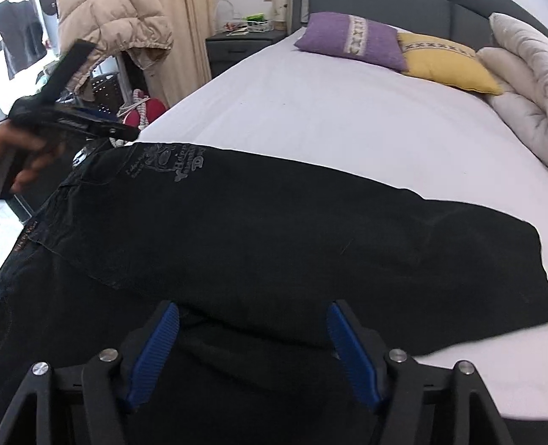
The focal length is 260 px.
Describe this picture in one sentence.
A black garment is spread out on a bed with a white sheet and some cushions, with a gripper's blue-padded fingers in front and a hand holding another black device at the left.
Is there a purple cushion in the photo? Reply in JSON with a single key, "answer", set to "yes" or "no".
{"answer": "yes"}
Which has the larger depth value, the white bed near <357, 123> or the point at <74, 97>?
the point at <74, 97>
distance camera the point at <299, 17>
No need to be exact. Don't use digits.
one thousand four hundred ninety-nine millimetres
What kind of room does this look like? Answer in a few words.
A bedroom
